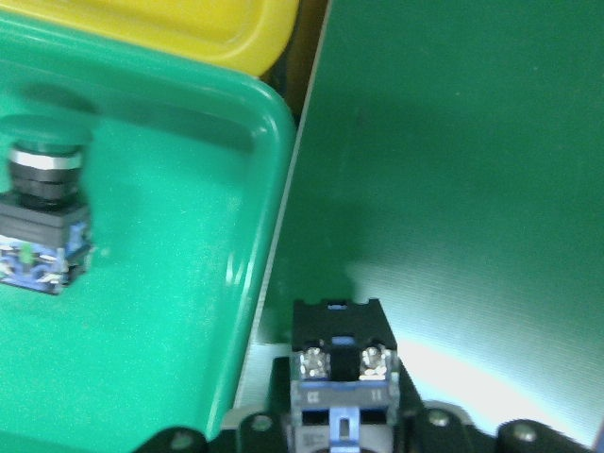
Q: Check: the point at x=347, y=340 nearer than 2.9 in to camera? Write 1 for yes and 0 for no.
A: 0
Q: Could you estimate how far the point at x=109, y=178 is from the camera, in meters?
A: Maybe 0.225 m.
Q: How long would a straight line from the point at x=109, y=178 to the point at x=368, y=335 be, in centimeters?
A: ~16.0 cm
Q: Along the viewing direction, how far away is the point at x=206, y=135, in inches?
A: Somewhere near 8.6 in.
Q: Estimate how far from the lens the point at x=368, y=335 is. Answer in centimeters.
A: About 13.7 cm from the camera.
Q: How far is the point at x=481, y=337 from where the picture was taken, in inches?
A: It's about 6.9 in away.
